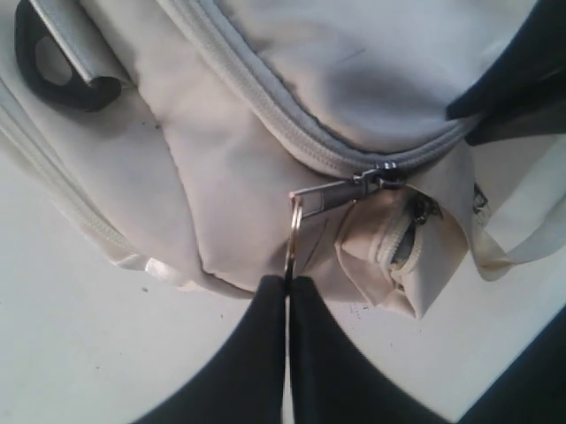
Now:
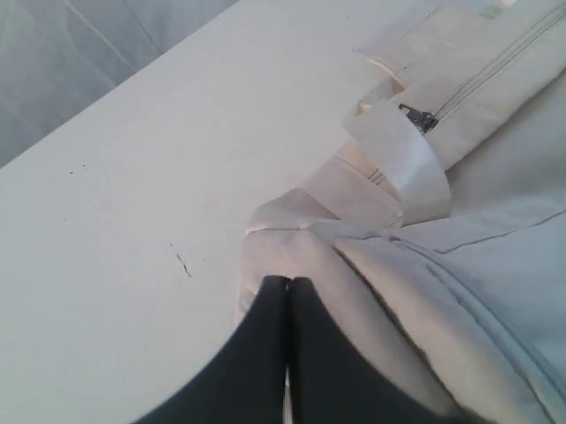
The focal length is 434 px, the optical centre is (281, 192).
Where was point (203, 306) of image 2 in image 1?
out of view
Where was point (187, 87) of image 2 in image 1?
out of view
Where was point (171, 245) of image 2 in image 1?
out of view
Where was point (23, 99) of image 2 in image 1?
out of view
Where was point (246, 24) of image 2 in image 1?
out of view
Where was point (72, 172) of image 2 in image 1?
out of view
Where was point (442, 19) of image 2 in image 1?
out of view
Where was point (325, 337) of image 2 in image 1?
on the gripper
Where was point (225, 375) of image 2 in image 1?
on the gripper
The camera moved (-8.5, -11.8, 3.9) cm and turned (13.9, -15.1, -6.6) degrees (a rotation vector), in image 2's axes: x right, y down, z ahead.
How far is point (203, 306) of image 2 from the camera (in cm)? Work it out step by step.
Same point in image 1: out of view, so can't triangulate
Estimated depth ≈ 39.0 cm
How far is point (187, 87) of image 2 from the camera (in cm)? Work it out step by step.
Same point in image 1: out of view, so can't triangulate
Estimated depth ≈ 52.3 cm
